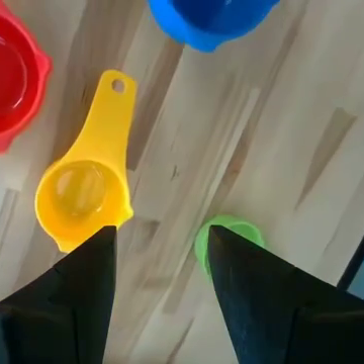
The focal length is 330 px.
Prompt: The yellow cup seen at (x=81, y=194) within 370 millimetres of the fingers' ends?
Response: Yes.

